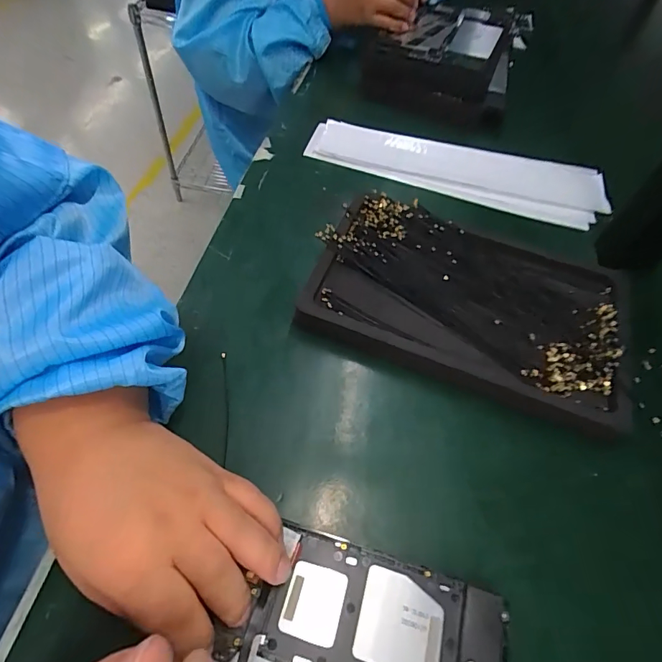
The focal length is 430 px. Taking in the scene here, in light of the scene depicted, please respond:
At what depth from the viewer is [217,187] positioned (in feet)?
4.633

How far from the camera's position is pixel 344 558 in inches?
9.09

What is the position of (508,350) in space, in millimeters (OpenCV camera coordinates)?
(132, 14, 317)

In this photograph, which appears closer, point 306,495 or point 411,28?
point 306,495

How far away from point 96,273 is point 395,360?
7.72 inches

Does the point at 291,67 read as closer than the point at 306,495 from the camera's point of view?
No

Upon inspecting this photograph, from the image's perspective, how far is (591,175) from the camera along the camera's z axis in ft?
1.486

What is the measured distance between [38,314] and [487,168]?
42.2 cm

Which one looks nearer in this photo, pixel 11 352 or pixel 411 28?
pixel 11 352

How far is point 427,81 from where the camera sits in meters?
0.480

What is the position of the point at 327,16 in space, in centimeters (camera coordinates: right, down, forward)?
(-0.5, -39.4, 53.6)

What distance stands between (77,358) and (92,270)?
2.06 inches

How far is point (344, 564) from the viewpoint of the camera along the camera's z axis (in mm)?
230

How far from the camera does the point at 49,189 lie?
8.66 inches

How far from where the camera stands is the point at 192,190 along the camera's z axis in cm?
144.6

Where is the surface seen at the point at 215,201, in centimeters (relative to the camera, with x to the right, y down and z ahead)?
(-39.0, -43.6, 143.9)

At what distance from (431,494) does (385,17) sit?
516 millimetres

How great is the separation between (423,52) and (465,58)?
0.052 metres

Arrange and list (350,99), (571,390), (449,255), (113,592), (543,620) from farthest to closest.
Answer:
(350,99), (449,255), (571,390), (543,620), (113,592)

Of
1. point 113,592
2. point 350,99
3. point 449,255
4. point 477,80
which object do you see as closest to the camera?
point 113,592

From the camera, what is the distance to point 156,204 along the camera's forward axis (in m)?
1.505

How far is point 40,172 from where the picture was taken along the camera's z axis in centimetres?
21.9

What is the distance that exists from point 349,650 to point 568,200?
433 mm
